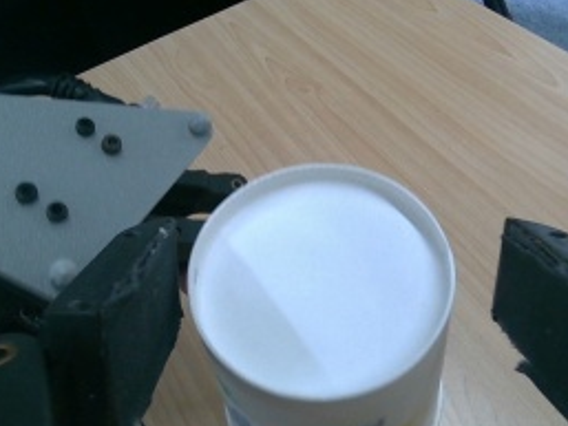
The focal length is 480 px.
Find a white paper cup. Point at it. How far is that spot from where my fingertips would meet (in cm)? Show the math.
Where the fingertips would meet: at (332, 257), depth ~ 11.2 cm
White paper cup: at (323, 270), depth ~ 11.2 cm
Ahead = object depth - fingertip depth = 11.2 - 11.2 = 0.0 cm
Right of the fingertips ~ -0.2 cm
Down from the fingertips ~ 0.3 cm
Distance = sqrt(ahead**2 + right**2 + down**2) = sqrt(0.0**2 + (-0.2)**2 + 0.3**2) = 0.4 cm
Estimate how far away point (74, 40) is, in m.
1.179
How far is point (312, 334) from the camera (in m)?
0.103
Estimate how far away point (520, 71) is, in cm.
39.9
